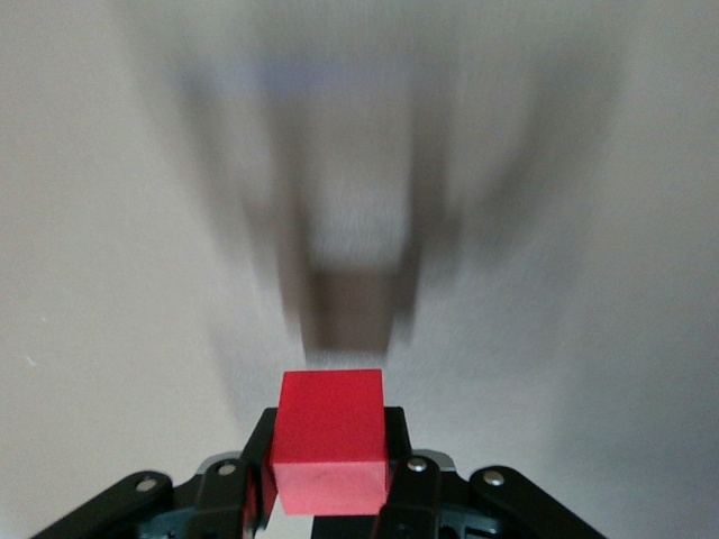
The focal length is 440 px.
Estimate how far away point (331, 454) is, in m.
0.13
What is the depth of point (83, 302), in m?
0.18
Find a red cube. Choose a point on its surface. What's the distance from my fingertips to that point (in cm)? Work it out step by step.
Where the fingertips would meet: pixel (333, 429), depth ≈ 16.4 cm
Red cube: pixel (328, 457), depth ≈ 13.0 cm
Forward = object depth − fingertip depth = 13.0 − 16.4 = -3.4 cm
Right of the fingertips ≈ 0.1 cm
Down from the fingertips ≈ -0.4 cm
Straight-line distance = √(forward² + right² + down²) = √((-3.4)² + 0.1² + (-0.4)²) = 3.4 cm
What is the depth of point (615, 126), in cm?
13.2
